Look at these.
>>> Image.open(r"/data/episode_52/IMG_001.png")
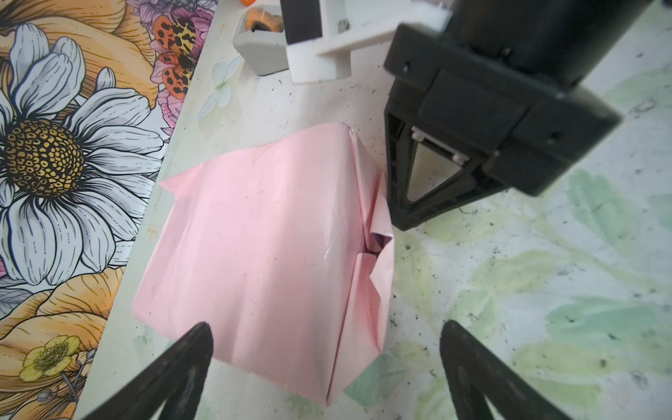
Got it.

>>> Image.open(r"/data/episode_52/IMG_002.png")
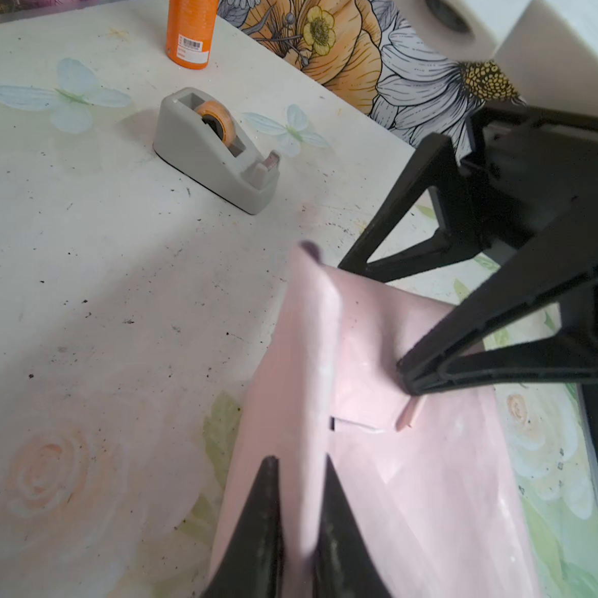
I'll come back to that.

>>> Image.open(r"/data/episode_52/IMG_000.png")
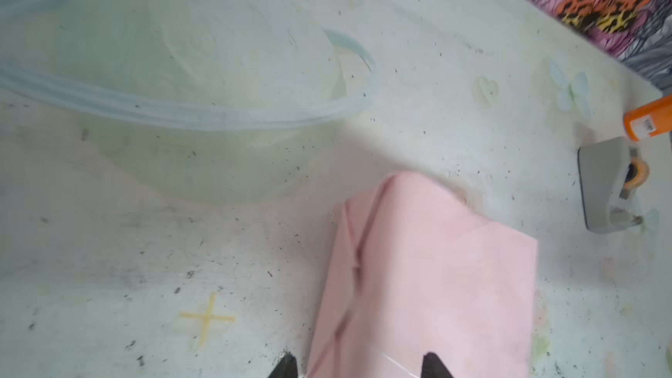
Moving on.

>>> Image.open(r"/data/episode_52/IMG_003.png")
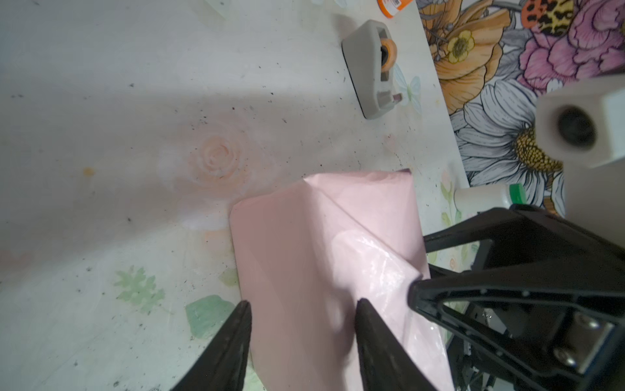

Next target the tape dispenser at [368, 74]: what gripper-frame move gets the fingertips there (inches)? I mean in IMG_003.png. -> right 3.8 in, up 3.3 in, forward 11.3 in
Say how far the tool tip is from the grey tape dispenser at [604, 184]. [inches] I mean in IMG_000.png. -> 17.0 in
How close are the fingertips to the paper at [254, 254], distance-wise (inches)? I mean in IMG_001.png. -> 3.0 in
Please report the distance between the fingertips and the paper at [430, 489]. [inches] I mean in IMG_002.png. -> 2.0 in
